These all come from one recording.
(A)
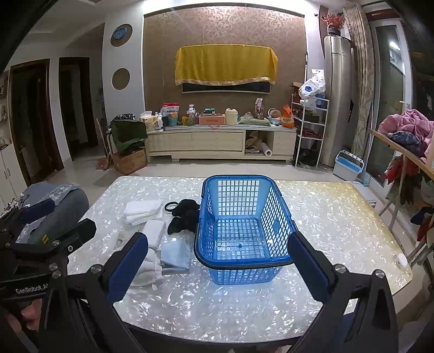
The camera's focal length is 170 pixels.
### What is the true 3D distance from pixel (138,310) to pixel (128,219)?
27.1cm.

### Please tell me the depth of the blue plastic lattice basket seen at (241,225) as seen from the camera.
45.6cm.

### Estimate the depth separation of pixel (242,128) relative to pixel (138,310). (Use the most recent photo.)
138.6cm.

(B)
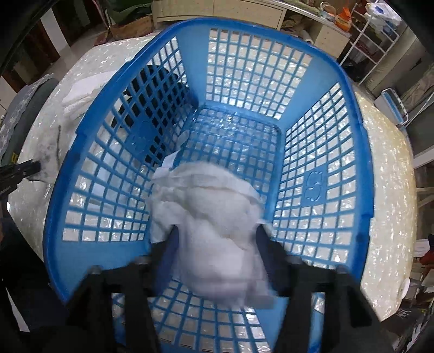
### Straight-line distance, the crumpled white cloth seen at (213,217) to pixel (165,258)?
5.7cm.

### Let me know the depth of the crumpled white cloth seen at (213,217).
12.6cm.

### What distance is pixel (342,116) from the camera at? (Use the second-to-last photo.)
140.2cm.

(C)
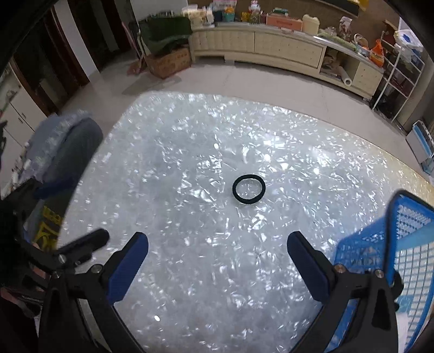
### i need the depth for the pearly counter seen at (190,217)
21.7cm.

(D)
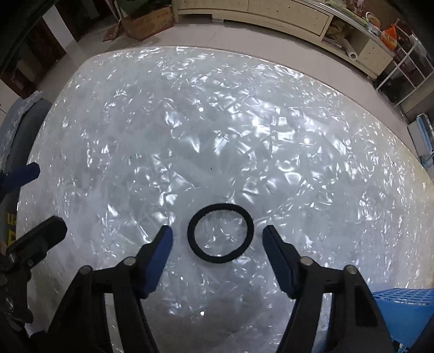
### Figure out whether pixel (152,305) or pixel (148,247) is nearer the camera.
Pixel (148,247).

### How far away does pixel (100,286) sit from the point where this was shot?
5.4cm.

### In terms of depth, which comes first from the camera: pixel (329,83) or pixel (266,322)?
Pixel (266,322).

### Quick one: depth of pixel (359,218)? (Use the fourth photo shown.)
16.1cm.

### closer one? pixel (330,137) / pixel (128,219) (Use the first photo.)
Pixel (128,219).

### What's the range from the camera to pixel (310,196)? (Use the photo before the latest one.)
21.4cm.

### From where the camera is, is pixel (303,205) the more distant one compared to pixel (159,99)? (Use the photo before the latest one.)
Nope.

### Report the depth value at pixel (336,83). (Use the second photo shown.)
10.8cm.

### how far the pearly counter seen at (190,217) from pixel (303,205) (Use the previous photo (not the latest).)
15.8cm.

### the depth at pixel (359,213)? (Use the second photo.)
7.5cm.

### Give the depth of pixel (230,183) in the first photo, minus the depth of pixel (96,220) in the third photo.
20.2cm.

